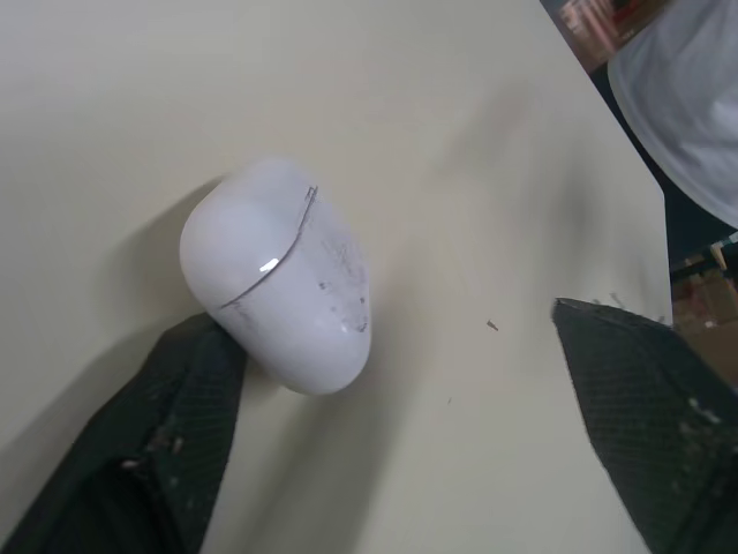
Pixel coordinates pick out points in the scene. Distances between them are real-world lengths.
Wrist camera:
1. How far are the spot at pixel (302,312) and the spot at pixel (112,360) from each other? A rough figure will do. Reply in plain English.
Around 38 mm.
2. Find the real distance, not the image one, between the spot at pixel (107,317) and the spot at pixel (594,339). A rough figure will do. Reply in plain English.
It comes to 93 mm.
3. How far does the spot at pixel (130,256) lie from the point of view of this shot? A rough figure will do. Reply in plain English.
95 mm or so.
4. Estimate the camera's range to the spot at pixel (299,466). A rough figure will do. Reply in plain English.
I'd estimate 104 mm.
5. Give me the depth of the spot at pixel (594,339). A rough figure will do. Reply in plain English.
It's about 84 mm away.
6. How long would a straight line from the spot at pixel (404,376) to the spot at pixel (299,466) be? A rough figure will do. Reply in plain English.
Around 45 mm, point to point.
7. So how far away from us is the spot at pixel (112,360) in this picture? A rough figure will do. Reply in plain English.
Depth: 85 mm.
8. Compared with the spot at pixel (404,376), is the spot at pixel (302,312) closer to the camera? Reply YES or NO.
YES
